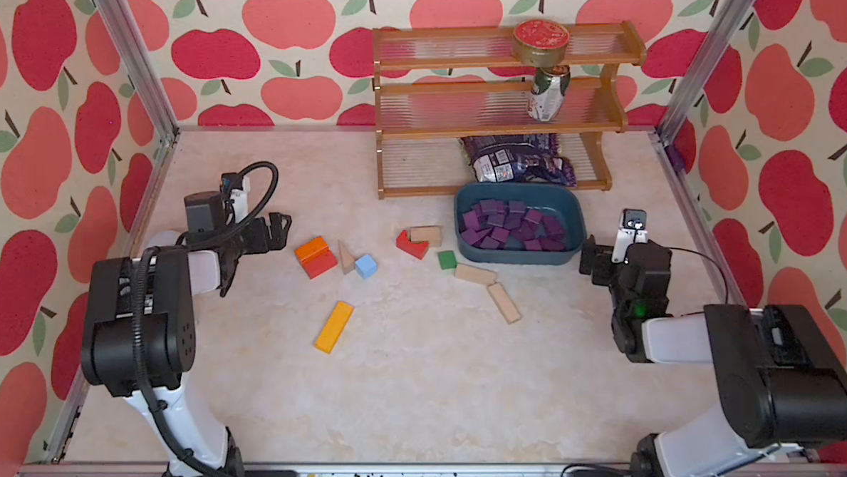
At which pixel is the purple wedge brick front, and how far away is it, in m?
(471, 222), 1.040 m
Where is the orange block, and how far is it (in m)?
(310, 247), 1.002 m
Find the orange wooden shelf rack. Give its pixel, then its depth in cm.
(455, 105), 121.8 cm
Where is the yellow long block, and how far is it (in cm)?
(332, 329), 91.6 cm
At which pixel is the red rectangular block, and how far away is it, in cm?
(315, 265), 99.8 cm
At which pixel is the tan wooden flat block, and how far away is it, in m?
(469, 272), 0.989 m
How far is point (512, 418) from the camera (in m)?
0.834
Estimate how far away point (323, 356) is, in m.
0.894
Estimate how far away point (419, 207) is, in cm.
109.8
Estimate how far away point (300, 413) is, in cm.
83.8
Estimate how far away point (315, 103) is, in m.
1.221
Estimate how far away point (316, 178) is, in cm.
114.5
